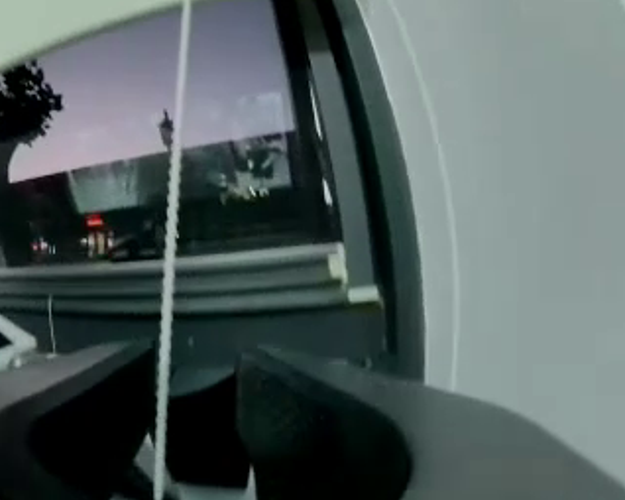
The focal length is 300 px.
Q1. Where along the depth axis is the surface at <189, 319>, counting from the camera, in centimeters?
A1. 33.5 centimeters

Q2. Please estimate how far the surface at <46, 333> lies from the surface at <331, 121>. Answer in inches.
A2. 18.8 inches

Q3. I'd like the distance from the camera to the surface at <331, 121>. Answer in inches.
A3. 13.1 inches

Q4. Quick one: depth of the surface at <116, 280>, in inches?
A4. 12.5 inches

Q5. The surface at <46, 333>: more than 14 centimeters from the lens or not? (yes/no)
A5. yes

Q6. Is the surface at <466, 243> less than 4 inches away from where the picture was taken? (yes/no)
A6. no

